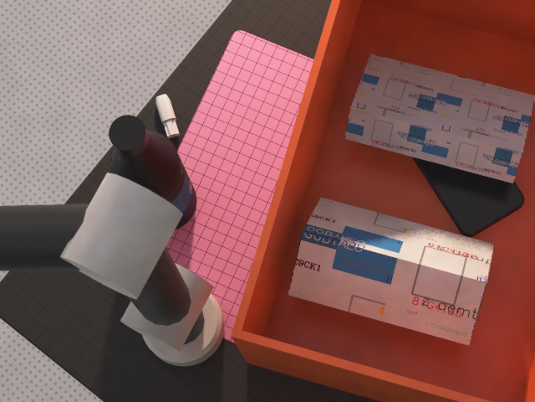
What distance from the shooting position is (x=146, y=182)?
3.951ft

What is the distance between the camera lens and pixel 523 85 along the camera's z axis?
4.474 ft

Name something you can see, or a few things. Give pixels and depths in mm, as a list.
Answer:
- plug (167,115): 1368 mm

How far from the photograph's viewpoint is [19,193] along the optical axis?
91.57 inches

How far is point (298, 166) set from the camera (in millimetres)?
1244

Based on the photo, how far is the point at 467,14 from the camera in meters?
1.35

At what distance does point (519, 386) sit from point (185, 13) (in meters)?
1.25

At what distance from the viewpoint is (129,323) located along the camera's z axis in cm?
118.3

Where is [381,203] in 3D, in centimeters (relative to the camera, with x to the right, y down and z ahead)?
(10.8, 0.3, 134.5)

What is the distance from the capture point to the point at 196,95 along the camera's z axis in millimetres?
1386

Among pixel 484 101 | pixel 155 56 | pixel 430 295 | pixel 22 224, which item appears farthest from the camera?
pixel 155 56

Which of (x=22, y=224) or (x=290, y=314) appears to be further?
(x=290, y=314)

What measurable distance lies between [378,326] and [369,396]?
6.8 cm

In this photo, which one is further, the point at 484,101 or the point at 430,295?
the point at 484,101

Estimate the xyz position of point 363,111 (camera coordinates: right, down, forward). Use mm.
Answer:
(87, -81, 1288)

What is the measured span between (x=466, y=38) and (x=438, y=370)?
32.4cm

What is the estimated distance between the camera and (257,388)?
131.4 cm

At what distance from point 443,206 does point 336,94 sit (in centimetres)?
15.1
